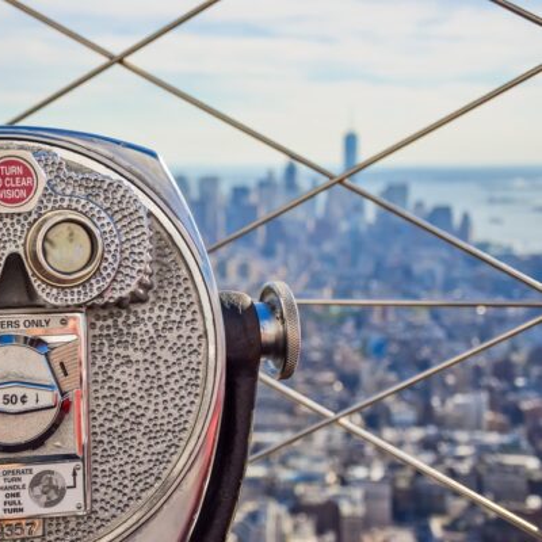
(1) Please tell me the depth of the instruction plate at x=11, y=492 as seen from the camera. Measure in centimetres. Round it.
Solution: 122 centimetres
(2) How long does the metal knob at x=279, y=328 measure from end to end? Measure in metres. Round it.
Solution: 0.06 metres
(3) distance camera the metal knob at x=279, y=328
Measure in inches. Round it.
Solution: 50 inches
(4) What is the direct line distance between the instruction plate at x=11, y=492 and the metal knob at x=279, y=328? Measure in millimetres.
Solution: 205 millimetres
